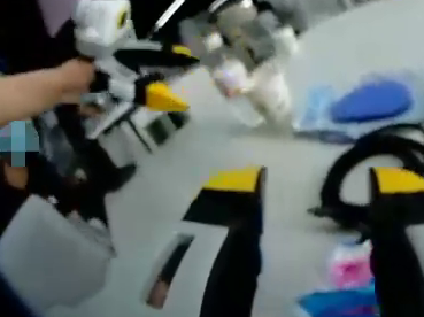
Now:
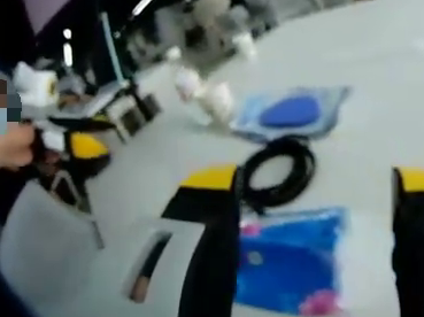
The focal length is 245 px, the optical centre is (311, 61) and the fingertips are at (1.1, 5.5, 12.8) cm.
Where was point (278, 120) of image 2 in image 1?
[358, 112]
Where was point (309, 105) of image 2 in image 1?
[396, 90]
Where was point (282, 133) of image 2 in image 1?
[369, 127]
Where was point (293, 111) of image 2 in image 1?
[376, 100]
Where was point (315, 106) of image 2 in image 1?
[404, 90]
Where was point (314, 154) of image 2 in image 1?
out of view
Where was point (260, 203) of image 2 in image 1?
[355, 218]
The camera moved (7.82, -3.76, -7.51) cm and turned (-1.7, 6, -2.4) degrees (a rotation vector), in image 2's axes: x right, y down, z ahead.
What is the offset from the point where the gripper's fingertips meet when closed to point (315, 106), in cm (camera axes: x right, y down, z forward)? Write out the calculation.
Match in image 1: (404, 90)
Lens distortion: too large to triangulate
Depth ≈ 38.1 cm
Right of the camera = (x - centre x) · depth / focal length = (315 - 311) · 38.1 / 245 = 0.6 cm
Down from the camera = (y - centre y) · depth / focal length = (106 - 61) · 38.1 / 245 = 7.0 cm
From the fingertips = (right, down, depth) - fingertips = (0.6, 7.0, 38.1) - (1.1, 5.5, 12.8) = (-0.5, 1.5, 25.3) cm
Between the fingers? no
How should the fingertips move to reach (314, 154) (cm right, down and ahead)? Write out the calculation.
Match in image 1: out of view, so can't triangulate
Depth ≈ 28.4 cm
Right of the camera ≈ 0.3 cm
Down from the camera ≈ 11.4 cm
From the fingertips = (right, down, depth) - fingertips = (0.3, 11.4, 28.4) - (1.1, 5.5, 12.8) = (-0.8, 5.9, 15.6) cm
Between the fingers? no
